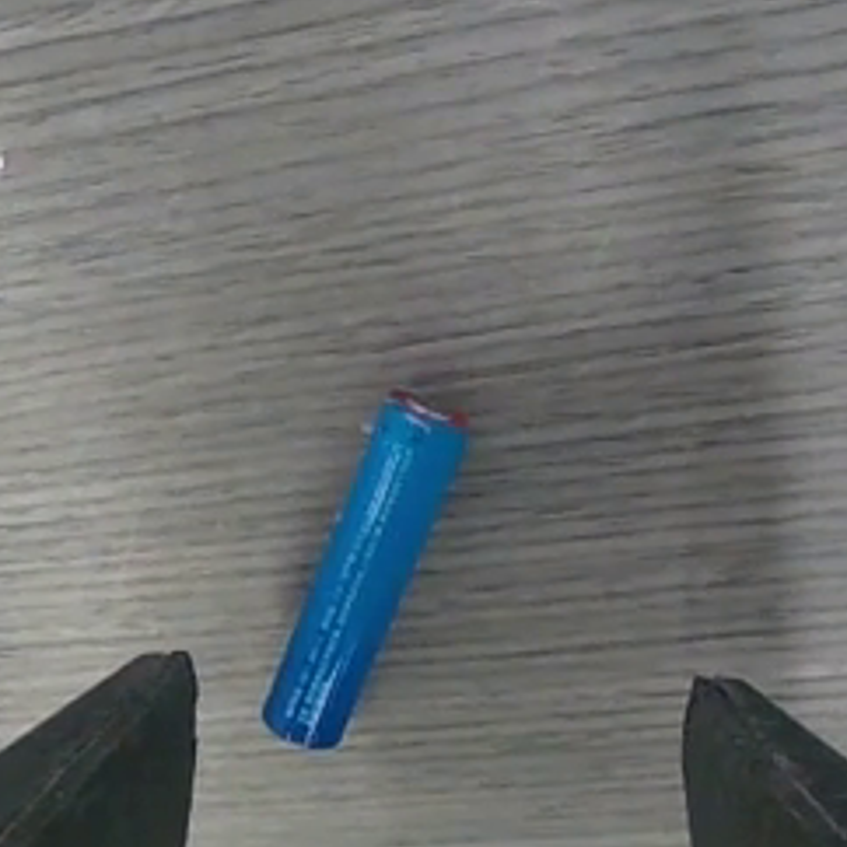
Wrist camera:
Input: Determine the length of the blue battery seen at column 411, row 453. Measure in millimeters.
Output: 42
